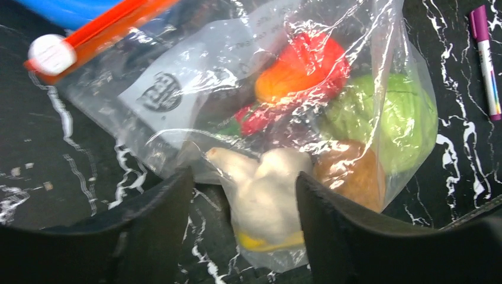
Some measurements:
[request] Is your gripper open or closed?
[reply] It's open.
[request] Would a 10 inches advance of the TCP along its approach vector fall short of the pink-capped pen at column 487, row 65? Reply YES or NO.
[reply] NO
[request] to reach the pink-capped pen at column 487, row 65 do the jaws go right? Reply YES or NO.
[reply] YES
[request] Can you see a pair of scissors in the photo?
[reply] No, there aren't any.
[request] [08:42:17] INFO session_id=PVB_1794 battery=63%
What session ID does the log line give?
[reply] The session ID is PVB_1794.
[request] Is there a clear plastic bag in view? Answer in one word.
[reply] Yes
